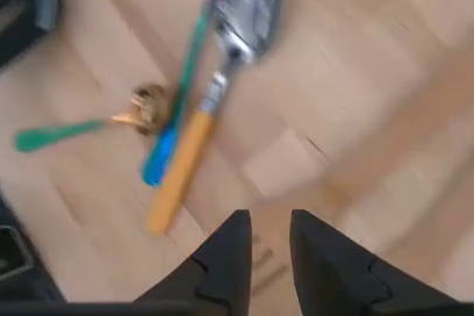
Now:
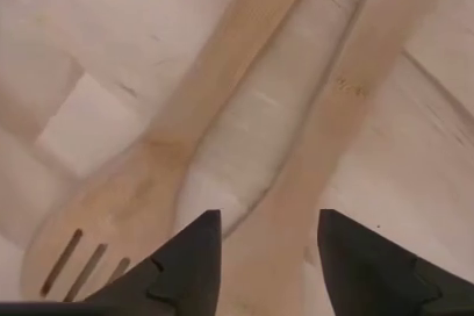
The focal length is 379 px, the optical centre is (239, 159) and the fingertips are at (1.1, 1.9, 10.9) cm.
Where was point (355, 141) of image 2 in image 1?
out of view
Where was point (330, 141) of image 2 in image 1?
[465, 213]
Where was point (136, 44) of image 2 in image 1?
[329, 115]
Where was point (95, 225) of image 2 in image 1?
[268, 235]
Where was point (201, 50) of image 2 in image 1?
[374, 126]
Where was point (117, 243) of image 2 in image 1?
[280, 252]
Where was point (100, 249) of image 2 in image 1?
[267, 253]
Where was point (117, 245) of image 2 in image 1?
[280, 254]
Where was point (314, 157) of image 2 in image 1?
[449, 223]
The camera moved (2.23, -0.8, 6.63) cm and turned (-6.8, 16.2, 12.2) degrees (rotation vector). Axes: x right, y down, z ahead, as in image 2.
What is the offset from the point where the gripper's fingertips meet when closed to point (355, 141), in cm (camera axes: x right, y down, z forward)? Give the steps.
Match in image 1: out of view, so can't triangulate
Estimated depth ≈ 15.6 cm
Right of the camera = (x - centre x) × depth / focal length = (355 - 239) × 15.6 / 379 = 4.8 cm
Down from the camera = (y - centre y) × depth / focal length = (141 - 159) × 15.6 / 379 = -0.7 cm
From the fingertips = (right, down, depth) - fingertips = (4.8, -0.7, 15.6) - (1.1, 1.9, 10.9) = (3.7, -2.6, 4.7) cm
Between the fingers? no
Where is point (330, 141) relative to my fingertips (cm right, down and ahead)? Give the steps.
Match in image 1: (465, 213)
Lens distortion: small, but the shift is too small to rely on once the turn is undone
Estimated depth ≈ 15.3 cm
Right of the camera = (x - centre x) × depth / focal length = (330 - 239) × 15.3 / 379 = 3.7 cm
Down from the camera = (y - centre y) × depth / focal length = (141 - 159) × 15.3 / 379 = -0.7 cm
From the fingertips = (right, down, depth) - fingertips = (3.7, -0.7, 15.3) - (1.1, 1.9, 10.9) = (2.6, -2.6, 4.4) cm
Between the fingers? no
